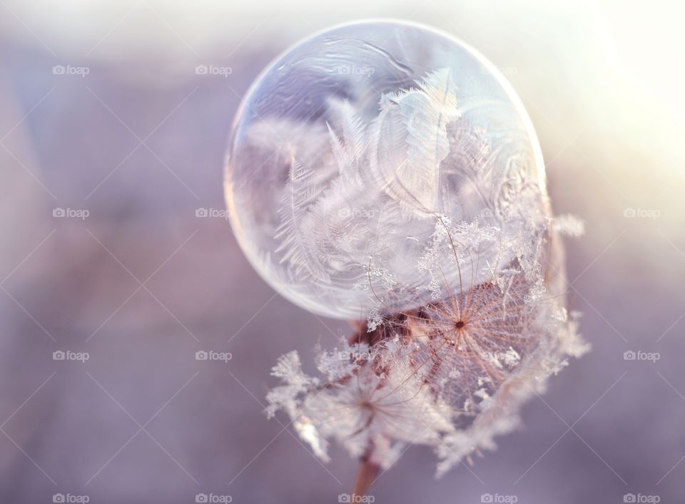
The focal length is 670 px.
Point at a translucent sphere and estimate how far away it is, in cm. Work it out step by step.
Pixel: (377, 164)
Endpoints: (234, 227), (519, 104)
Span in pixels = √((519 - 234)² + (227 - 104)²) = 310 px
Physical span ≈ 3.4 cm
Depth = focal length × physical span / span in pixels = 670 × 3.4 / 310 = 7.3 cm
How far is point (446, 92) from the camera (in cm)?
7.3
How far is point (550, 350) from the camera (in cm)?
8.0
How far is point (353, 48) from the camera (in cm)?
7.6
